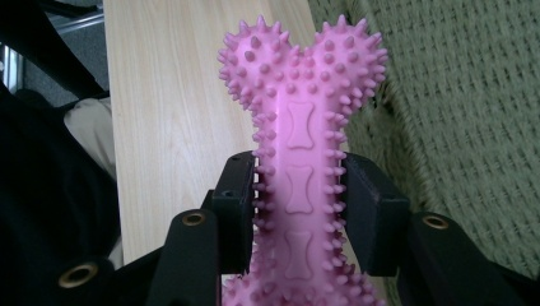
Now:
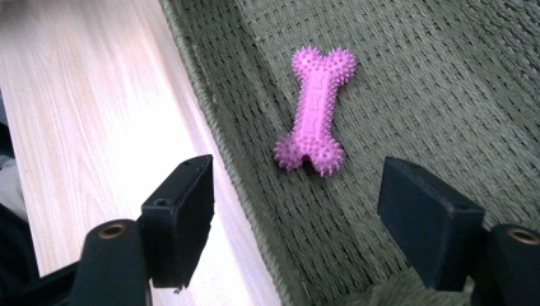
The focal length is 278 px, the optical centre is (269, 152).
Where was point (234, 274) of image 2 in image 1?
hidden
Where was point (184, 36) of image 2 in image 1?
[373, 12]
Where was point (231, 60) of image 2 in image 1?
hidden
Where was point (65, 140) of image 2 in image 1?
[162, 92]
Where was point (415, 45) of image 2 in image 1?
out of view
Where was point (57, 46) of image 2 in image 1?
out of view
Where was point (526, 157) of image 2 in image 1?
out of view
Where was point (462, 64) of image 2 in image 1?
out of view
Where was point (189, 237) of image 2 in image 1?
on the gripper
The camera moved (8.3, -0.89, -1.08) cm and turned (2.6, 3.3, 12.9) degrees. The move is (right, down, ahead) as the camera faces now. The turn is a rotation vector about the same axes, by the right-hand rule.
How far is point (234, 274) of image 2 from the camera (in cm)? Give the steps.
Same point in image 1: hidden, so can't triangulate
Estimated depth ≈ 24.4 cm
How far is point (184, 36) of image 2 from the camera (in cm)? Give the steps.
Same point in image 1: (373, 12)
Lens distortion: small
Corrected for the turn = (373, 12) rotated by (-2.6, -3.3, -12.9) degrees = (322, 12)
Parallax in x = 322 - 184 = 138 px
Pixels from centre = 322 - 269 = 53 px
Depth = (focal length · move right - pixels from centre · move ahead) / parallax = (278 · 8.3 - 53 · (-1.08)) / 138 = (2307.4 - (-57.24)) / 138 = 2364.64 / 138 = 17.1 cm
